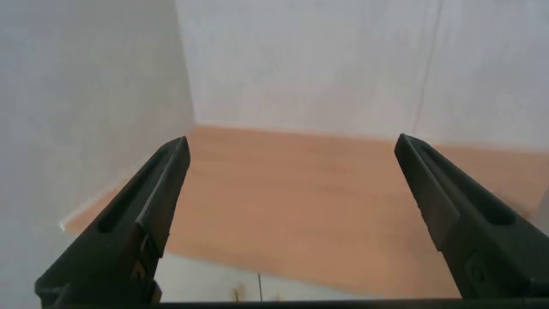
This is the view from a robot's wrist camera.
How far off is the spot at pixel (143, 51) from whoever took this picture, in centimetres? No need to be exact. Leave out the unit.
75
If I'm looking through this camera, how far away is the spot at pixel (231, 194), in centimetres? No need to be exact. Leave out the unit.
64
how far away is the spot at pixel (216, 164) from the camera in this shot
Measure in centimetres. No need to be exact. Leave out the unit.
76
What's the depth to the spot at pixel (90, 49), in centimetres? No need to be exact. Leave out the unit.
60
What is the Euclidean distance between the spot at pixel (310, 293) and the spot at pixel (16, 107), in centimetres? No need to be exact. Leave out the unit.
60
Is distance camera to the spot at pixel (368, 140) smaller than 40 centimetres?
no
